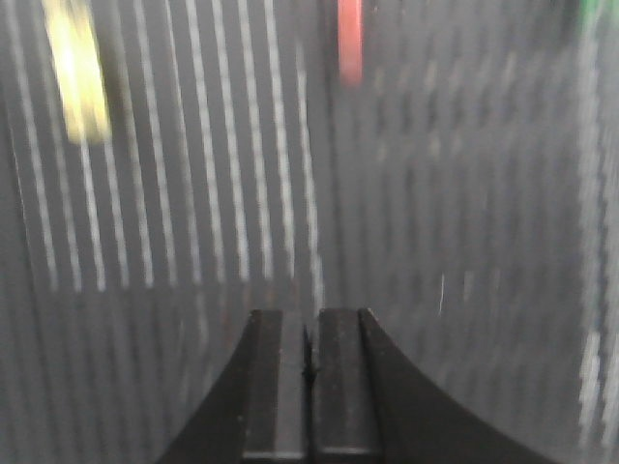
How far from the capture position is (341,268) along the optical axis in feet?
1.037

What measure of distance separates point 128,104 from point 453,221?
8.36 inches

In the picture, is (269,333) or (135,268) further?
(135,268)

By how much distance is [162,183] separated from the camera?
11.85 inches

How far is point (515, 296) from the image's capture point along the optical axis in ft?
1.048

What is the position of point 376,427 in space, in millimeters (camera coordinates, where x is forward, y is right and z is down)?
(75, 10, 33)

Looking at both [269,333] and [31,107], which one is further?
[31,107]

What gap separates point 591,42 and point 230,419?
294 mm

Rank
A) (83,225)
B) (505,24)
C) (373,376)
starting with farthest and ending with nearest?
(83,225) → (505,24) → (373,376)

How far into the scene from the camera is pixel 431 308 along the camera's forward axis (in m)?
0.323

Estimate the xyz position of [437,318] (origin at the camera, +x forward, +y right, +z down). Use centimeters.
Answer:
(32.4, 8.6, 6.8)

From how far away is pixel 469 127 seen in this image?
0.290 meters

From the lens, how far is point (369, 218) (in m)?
0.307

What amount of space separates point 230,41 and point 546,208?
218mm

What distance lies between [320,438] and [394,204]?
240mm

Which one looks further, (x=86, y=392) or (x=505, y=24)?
(x=86, y=392)

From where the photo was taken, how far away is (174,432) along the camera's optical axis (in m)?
0.345

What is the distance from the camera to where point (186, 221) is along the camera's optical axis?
12.12 inches

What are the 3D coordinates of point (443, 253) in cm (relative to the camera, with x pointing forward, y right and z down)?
(31.2, 8.7, 2.3)

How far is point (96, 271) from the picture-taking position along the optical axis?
0.318m

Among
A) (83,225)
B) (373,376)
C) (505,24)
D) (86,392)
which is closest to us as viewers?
(373,376)

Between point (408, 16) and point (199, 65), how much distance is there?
122 mm

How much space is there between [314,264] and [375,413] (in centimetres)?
23.8
